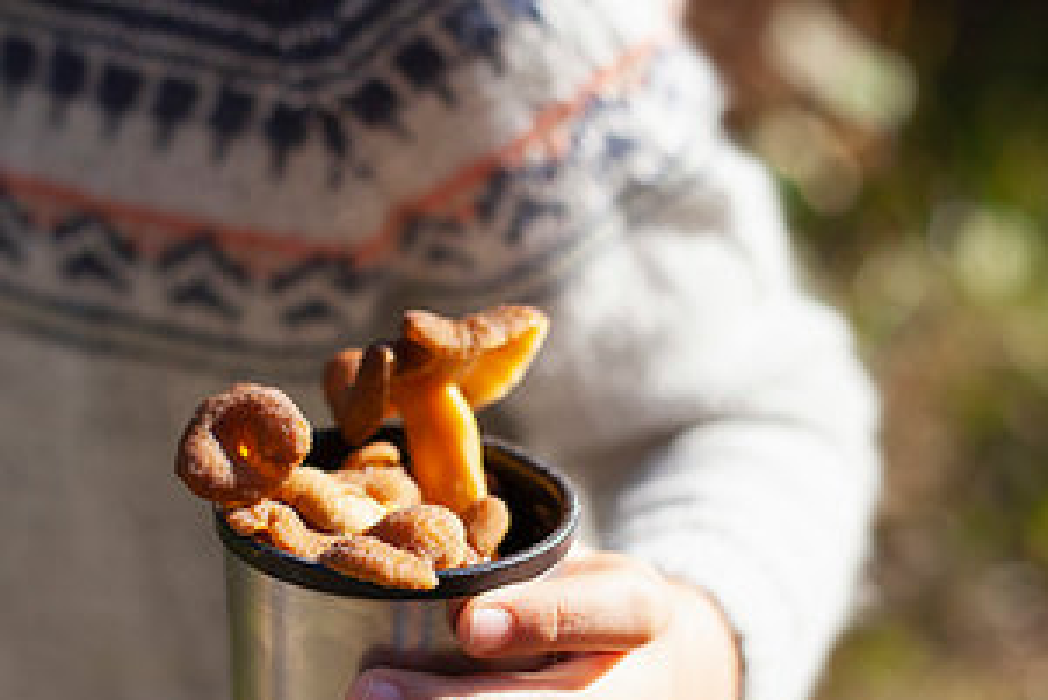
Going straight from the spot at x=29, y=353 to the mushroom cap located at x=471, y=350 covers 196mm.
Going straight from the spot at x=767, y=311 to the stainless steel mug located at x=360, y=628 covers 200mm.
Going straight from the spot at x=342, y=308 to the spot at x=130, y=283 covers 57mm.
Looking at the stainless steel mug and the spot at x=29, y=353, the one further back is the spot at x=29, y=353.
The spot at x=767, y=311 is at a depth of 612mm.
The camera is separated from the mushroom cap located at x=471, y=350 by 470mm.
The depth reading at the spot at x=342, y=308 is 608mm.
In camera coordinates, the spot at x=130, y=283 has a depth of 611mm.
